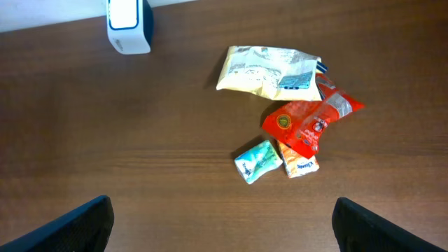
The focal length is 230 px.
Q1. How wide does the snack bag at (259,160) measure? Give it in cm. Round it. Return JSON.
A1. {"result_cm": 5}

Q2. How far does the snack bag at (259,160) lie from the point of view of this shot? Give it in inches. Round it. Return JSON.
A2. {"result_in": 16}

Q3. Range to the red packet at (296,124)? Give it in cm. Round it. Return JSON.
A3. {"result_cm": 40}

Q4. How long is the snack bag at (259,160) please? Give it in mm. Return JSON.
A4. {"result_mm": 74}

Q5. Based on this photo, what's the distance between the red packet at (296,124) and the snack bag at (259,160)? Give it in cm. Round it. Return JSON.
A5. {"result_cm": 9}

